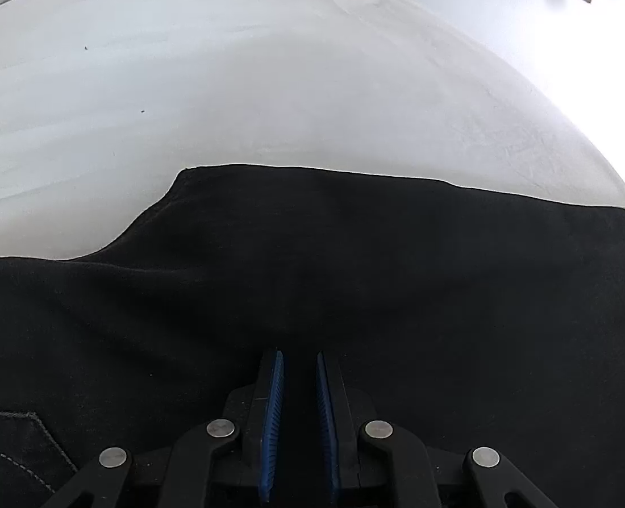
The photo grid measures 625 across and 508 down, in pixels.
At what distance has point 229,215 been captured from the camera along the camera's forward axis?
0.431 ft

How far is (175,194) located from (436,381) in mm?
128

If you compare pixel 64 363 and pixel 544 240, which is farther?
pixel 544 240

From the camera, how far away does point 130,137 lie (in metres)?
0.164

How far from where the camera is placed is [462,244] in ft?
0.518

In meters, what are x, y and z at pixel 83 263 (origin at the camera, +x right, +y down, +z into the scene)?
(-0.082, 0.002, 0.107)

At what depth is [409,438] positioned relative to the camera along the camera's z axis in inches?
2.65

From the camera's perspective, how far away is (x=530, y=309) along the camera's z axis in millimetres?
152

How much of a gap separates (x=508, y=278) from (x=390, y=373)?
0.288 ft

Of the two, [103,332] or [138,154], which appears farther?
[138,154]

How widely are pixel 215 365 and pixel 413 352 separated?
0.072 meters

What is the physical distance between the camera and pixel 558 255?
0.598 feet

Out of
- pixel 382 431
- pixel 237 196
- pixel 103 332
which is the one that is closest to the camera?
pixel 382 431

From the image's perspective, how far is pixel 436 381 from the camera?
0.120 meters

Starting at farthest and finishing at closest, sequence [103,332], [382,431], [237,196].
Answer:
1. [237,196]
2. [103,332]
3. [382,431]

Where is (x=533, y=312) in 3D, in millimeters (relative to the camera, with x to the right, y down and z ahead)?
(113, 28, 151)

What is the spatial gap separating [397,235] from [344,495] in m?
0.110

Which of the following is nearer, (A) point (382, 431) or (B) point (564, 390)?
(A) point (382, 431)

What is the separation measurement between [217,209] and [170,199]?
0.89 inches

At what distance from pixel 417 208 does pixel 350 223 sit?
0.037 meters

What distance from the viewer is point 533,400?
12.4 centimetres

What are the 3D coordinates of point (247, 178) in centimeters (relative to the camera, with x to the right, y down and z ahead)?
(-2.8, -3.3, 14.6)

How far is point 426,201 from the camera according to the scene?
163mm
